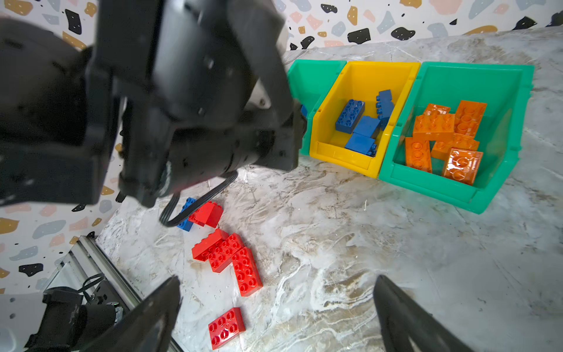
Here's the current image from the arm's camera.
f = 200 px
Input: Would a finger opening of 7 inches be wide enough for the smooth yellow bin at pixel (364, 78)? Return a boolean.
Output: true
Input: What camera-frame translation would place the green bin at pixel (446, 83) exactly where the smooth yellow bin at pixel (364, 78) is (left/right, up/down, forward/back)? [inches] Positive means right and up and forward.
Output: [-3.8, +1.5, +2.7]
